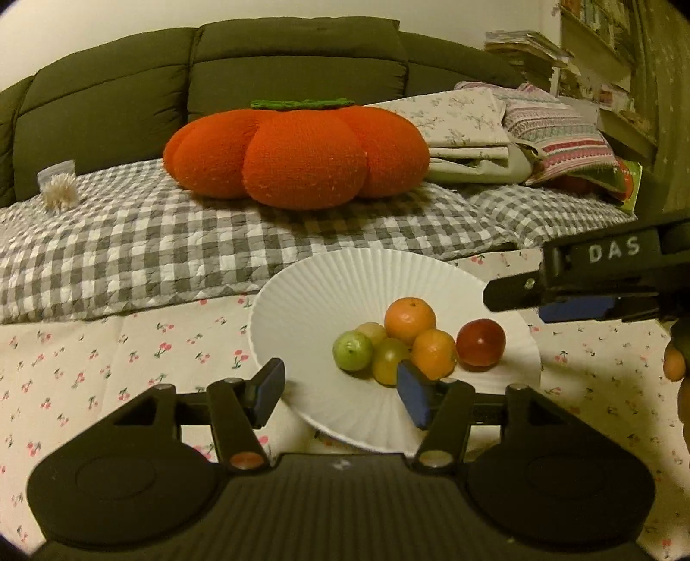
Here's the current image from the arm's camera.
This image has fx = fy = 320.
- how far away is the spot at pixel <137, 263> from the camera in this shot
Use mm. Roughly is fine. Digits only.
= 265
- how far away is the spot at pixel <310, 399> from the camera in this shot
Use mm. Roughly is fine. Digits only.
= 166
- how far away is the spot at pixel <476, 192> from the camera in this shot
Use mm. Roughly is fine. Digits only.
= 540
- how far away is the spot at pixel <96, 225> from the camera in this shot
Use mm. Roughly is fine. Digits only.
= 278
